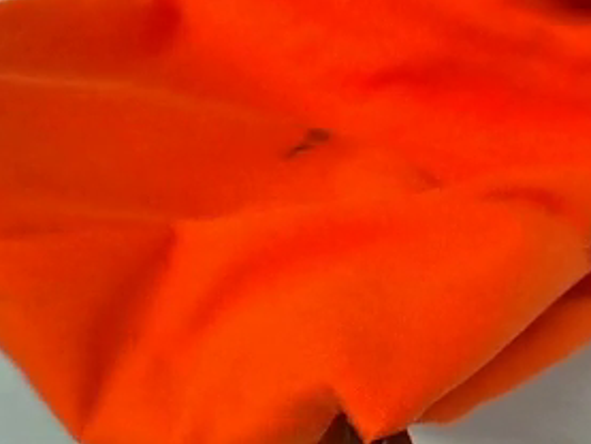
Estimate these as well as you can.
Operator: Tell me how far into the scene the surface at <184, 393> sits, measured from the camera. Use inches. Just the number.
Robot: 6.2
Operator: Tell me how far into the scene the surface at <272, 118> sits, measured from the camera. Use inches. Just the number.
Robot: 10.8
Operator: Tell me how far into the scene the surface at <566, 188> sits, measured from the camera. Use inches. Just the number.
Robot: 9.3
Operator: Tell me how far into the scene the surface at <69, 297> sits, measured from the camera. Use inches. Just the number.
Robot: 6.5
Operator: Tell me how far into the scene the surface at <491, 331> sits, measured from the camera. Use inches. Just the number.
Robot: 5.8
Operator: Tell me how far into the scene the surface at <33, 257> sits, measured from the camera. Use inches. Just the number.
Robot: 6.6
